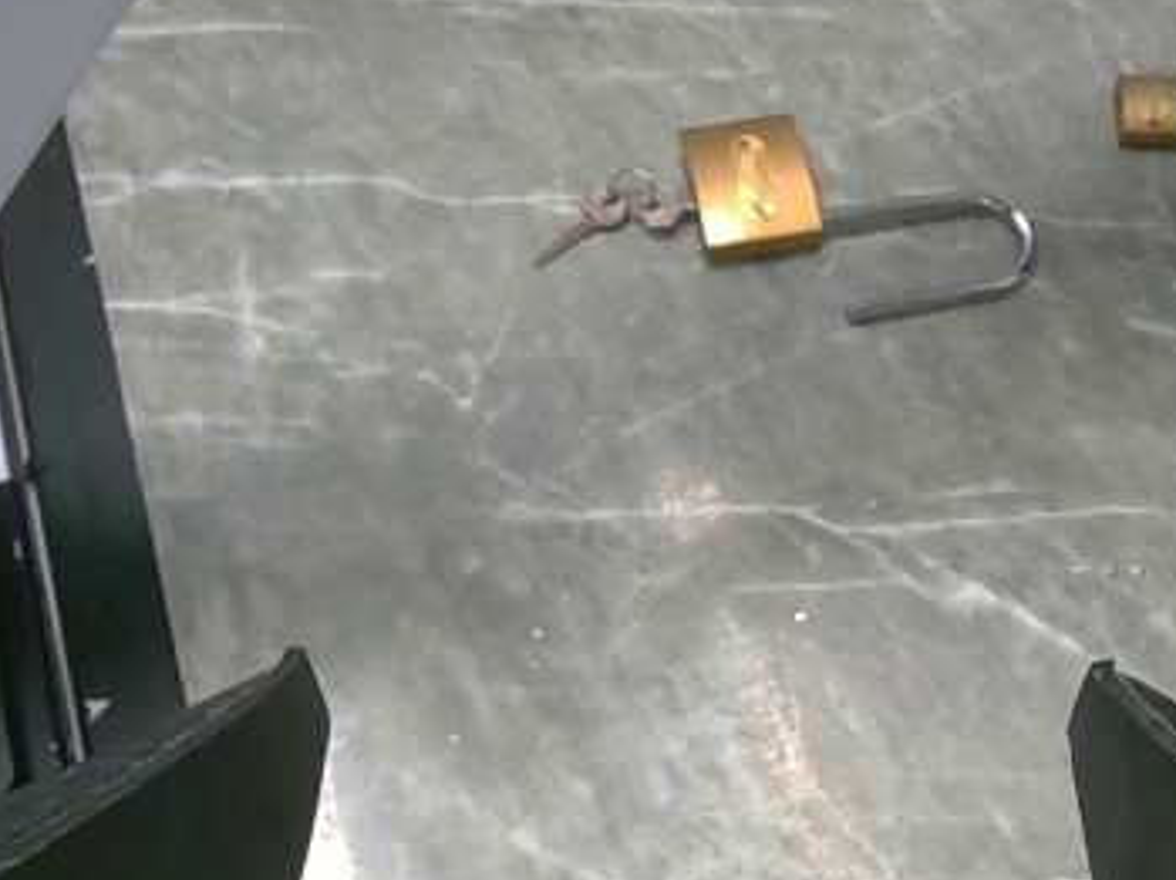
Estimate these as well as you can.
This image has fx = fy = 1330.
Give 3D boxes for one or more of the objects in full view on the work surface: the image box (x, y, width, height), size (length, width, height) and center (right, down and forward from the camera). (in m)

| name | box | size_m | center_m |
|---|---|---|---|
| brass padlock | [681, 115, 145, 145] | [0.056, 0.047, 0.017] | [0.064, -0.095, 0.518] |

